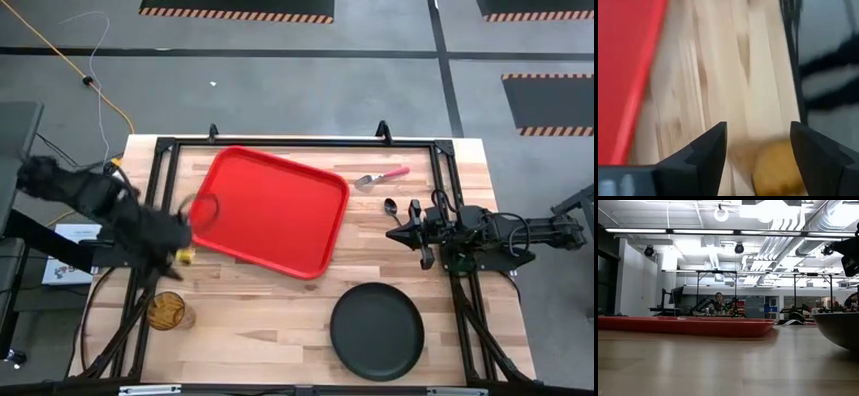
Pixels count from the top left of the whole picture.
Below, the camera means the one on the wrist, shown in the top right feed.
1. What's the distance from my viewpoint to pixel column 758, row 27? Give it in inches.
16.0 in
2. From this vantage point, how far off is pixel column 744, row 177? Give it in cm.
35.0 cm
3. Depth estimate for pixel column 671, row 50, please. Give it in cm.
35.0 cm
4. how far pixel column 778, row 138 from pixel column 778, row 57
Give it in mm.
185 mm
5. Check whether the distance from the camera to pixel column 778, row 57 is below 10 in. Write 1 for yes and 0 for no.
0
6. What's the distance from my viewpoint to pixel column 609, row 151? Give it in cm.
29.9 cm
